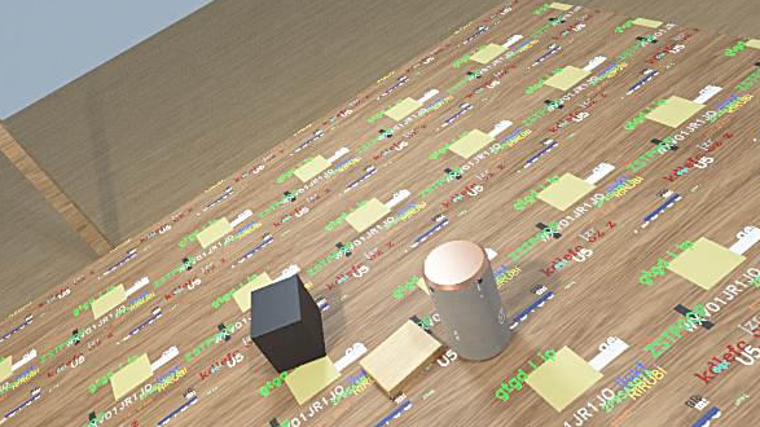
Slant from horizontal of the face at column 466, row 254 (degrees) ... 0
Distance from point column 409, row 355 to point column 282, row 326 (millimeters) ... 145
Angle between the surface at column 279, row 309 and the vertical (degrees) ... 90
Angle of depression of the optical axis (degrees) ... 36
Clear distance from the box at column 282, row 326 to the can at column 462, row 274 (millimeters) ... 153
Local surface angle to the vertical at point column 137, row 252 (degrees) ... 90
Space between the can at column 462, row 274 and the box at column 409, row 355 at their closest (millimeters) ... 9
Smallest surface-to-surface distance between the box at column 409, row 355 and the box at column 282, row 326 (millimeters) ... 55
